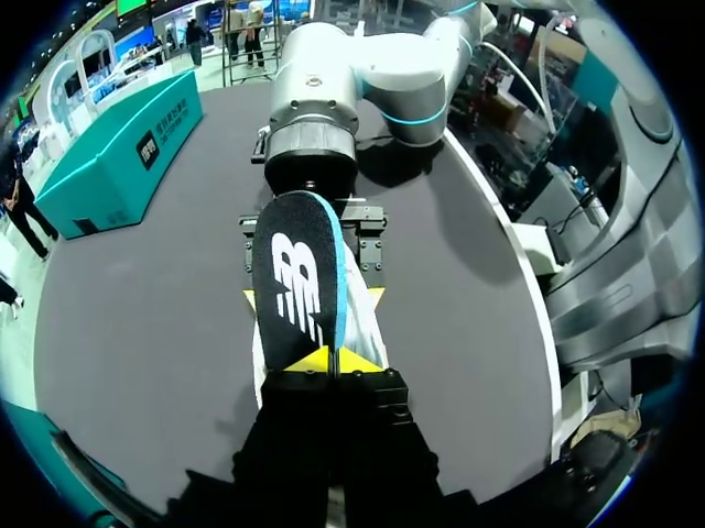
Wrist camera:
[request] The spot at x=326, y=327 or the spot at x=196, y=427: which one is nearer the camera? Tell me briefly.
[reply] The spot at x=326, y=327, I think.
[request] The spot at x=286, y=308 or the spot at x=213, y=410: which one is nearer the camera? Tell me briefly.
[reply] The spot at x=286, y=308, I think.
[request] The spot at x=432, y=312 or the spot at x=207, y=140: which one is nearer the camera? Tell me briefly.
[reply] The spot at x=432, y=312, I think.
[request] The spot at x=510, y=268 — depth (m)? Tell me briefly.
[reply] About 0.300 meters from the camera.
